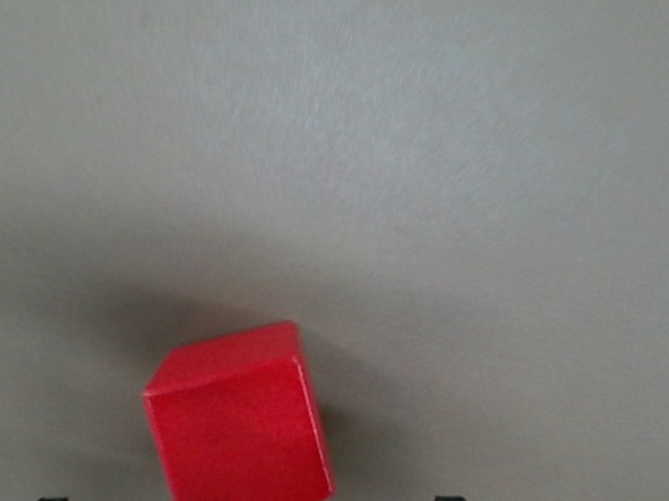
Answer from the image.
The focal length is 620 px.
How far does the spot at (294, 116) lie from the point of view of this shot?
(A) 18in (B) 4in (C) 9in (D) 37in
(C) 9in
What depth does the camera see the spot at (340, 302) at?
(A) 4in (B) 2in (C) 19in (D) 9in
(D) 9in
how far between the spot at (340, 302) and the spot at (584, 138)
(A) 3in (B) 6in (C) 4in
(C) 4in
How much distance separates the camera from the spot at (172, 198)?
(A) 15in (B) 9in
(B) 9in
